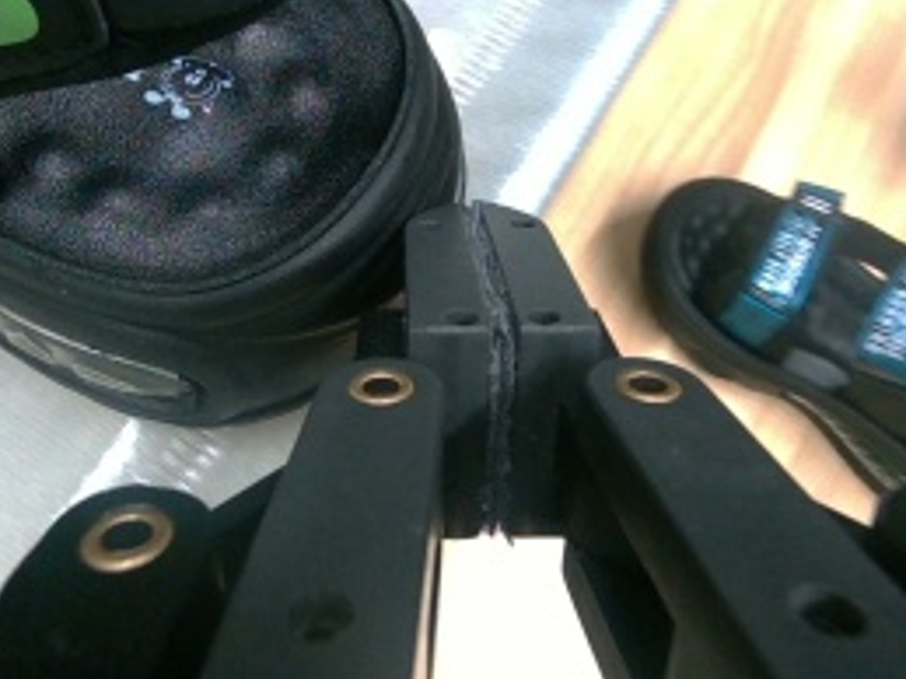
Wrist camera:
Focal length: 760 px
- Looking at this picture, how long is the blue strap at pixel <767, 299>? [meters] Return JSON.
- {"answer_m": 0.069}
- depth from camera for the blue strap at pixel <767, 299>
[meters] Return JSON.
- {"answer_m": 0.279}
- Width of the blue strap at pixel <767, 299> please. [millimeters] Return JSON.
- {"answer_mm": 21}
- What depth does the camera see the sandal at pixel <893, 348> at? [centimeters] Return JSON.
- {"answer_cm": 25.6}
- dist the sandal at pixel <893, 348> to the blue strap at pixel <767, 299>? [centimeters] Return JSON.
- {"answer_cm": 4.3}
